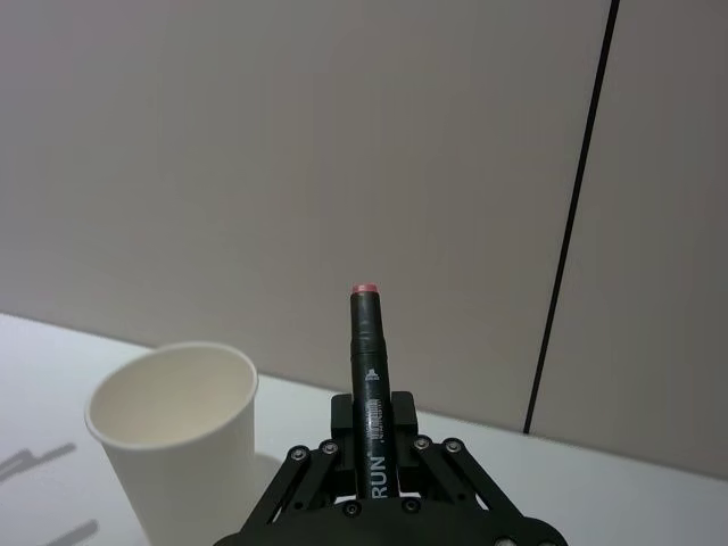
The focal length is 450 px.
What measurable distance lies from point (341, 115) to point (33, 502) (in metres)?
0.349

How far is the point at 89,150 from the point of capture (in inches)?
15.86

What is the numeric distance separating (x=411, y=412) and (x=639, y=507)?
26.8 cm

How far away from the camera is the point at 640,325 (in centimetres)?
31.0

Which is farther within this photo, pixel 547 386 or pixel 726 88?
pixel 547 386

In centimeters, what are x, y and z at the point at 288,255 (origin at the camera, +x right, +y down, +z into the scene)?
(-6.2, -1.5, 38.2)

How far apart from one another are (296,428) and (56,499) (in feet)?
0.581

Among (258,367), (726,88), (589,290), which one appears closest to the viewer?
(726,88)

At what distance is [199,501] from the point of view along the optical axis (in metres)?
0.242

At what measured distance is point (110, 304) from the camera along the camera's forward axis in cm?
48.1

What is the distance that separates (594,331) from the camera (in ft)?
1.060

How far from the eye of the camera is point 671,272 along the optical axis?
11.38 inches

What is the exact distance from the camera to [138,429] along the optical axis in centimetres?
26.6

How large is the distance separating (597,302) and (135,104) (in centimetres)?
39.0

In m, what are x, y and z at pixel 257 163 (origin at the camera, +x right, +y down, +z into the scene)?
(-0.082, -0.087, 0.354)

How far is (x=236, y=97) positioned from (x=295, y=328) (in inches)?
7.94

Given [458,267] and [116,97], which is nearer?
[458,267]

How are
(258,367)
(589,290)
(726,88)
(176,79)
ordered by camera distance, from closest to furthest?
(726,88) → (589,290) → (176,79) → (258,367)

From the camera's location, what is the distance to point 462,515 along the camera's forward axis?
0.366 ft

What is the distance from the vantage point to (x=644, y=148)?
0.265 m

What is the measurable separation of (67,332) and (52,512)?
0.251 metres

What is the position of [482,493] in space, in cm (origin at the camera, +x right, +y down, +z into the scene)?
(3.5, 6.3, 12.7)
